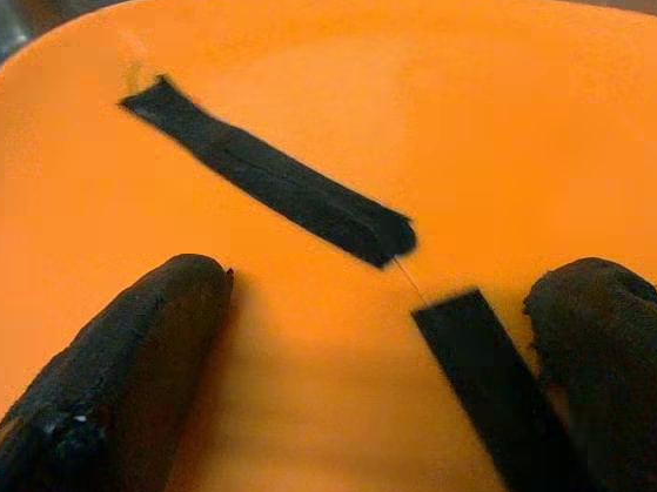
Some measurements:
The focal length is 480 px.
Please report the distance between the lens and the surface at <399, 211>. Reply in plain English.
Approximately 12.0 cm.
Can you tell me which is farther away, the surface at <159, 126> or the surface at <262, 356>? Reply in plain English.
Looks like the surface at <159, 126>.
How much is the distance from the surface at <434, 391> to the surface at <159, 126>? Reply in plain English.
I get 10.0 cm.
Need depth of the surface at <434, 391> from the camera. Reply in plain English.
Looks like 9.3 cm.
